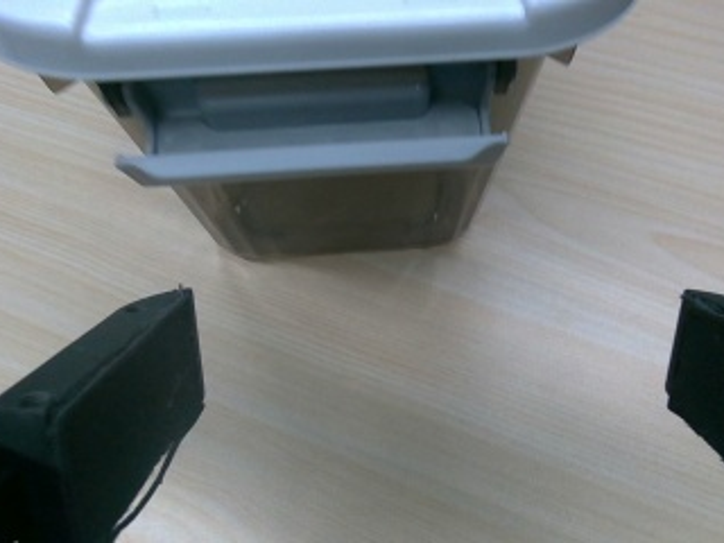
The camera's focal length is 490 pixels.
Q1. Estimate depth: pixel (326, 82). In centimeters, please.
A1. Roughly 12.5 cm

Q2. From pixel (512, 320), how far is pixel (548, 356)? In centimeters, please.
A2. Roughly 2.1 cm

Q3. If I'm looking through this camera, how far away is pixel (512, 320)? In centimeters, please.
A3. Roughly 21.1 cm

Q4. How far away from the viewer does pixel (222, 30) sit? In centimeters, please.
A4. Roughly 10.4 cm

